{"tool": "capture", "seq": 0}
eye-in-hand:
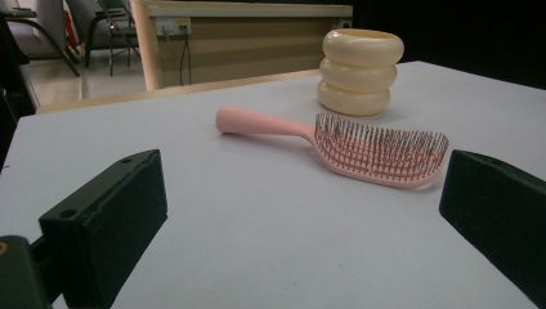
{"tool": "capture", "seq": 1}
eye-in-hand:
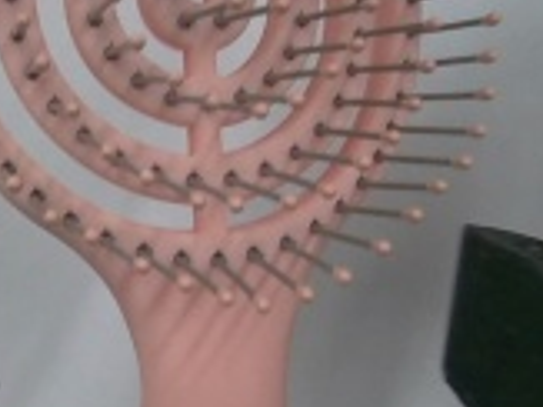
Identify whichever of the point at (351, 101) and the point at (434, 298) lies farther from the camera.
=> the point at (434, 298)
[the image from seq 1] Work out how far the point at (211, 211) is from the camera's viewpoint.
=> about 9.1 cm
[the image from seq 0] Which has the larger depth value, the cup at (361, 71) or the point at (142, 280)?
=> the cup at (361, 71)
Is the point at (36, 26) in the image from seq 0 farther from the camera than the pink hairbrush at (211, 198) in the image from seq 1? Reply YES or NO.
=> YES
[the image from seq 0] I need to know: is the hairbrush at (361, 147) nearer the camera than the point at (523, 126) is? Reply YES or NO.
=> YES
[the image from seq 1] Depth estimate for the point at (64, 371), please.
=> about 18.3 cm
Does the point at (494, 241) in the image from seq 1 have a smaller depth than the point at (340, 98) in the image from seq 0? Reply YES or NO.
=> YES
